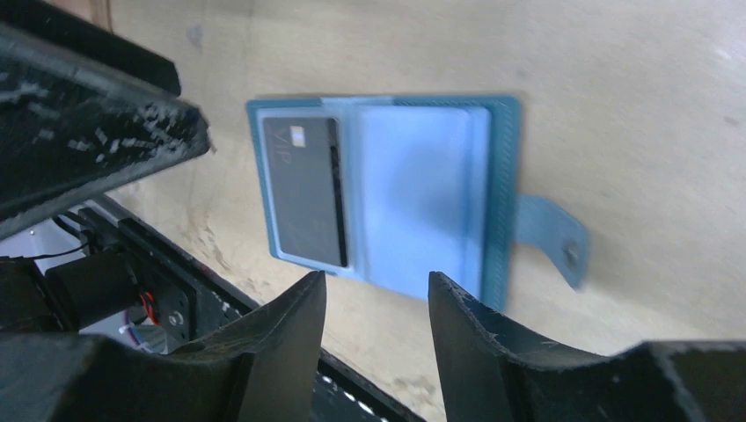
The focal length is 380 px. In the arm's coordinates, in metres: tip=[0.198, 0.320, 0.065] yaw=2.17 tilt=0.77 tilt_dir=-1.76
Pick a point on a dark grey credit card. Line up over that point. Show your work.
Dark grey credit card: at (302, 138)
Going straight down, the gripper lands at: (429, 247)
Offset right in the image ≈ -0.077 m
Offset up in the image ≈ 0.048 m
Image right, in the arm's axes = (cos(yaw), sin(yaw)) = (cos(2.17), sin(2.17)) = (-0.564, 0.826)
Image up, in the arm's axes = (-sin(yaw), cos(yaw)) = (-0.826, -0.564)
Move = offset right × image right + offset up × image up = -0.077 × (-0.564, 0.826) + 0.048 × (-0.826, -0.564) = (0.004, -0.091) m
New position = tip + move = (0.198, 0.320) + (0.004, -0.091) = (0.202, 0.229) m
Length of the move = √(0.004² + (-0.091)²) = 0.091 m
Lined up to begin with (within 0.02 m)? 0.091 ≥ 0.02, so no
